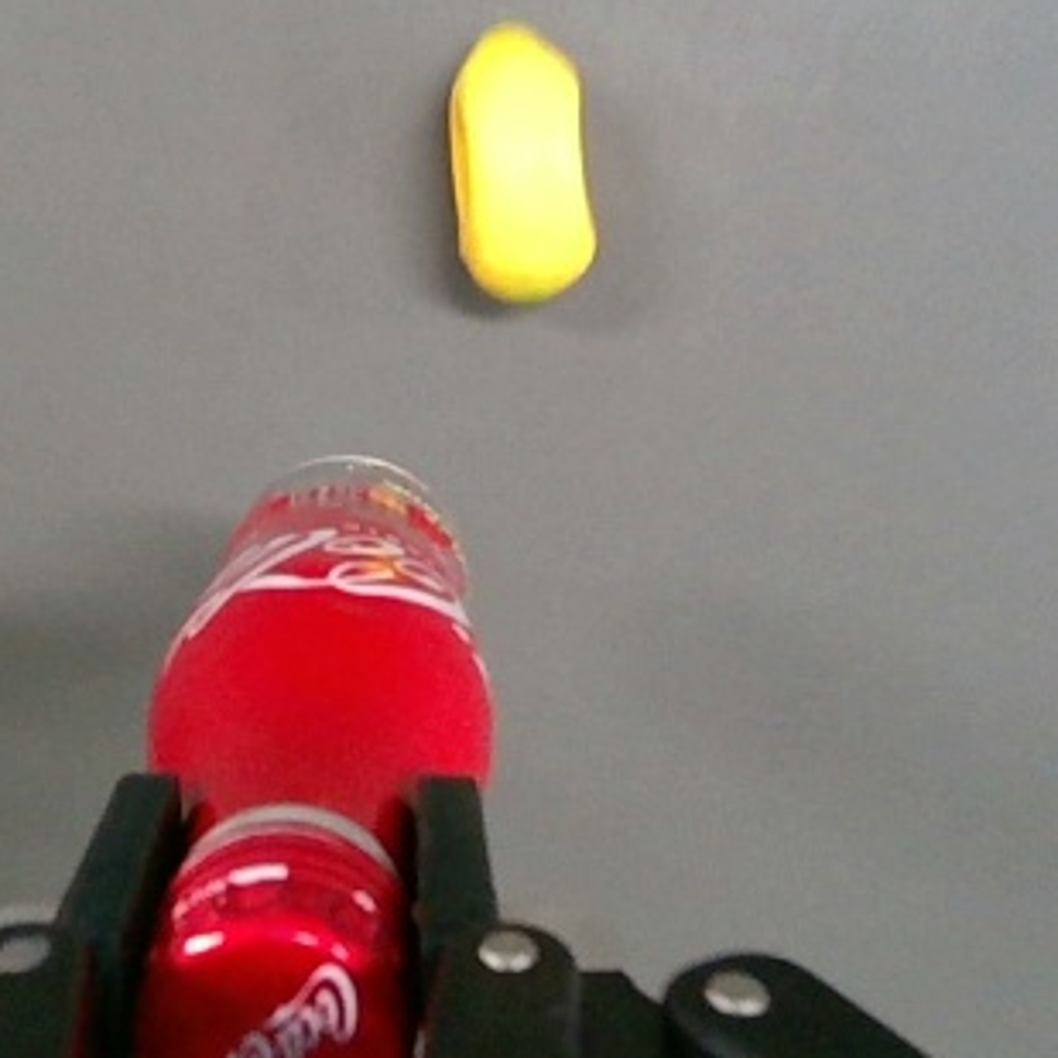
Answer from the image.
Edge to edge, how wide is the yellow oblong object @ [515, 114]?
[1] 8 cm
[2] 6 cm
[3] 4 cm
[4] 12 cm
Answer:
[3] 4 cm
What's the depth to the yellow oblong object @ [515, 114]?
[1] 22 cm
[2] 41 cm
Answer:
[2] 41 cm
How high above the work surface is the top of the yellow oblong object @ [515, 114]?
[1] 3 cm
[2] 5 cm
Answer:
[2] 5 cm
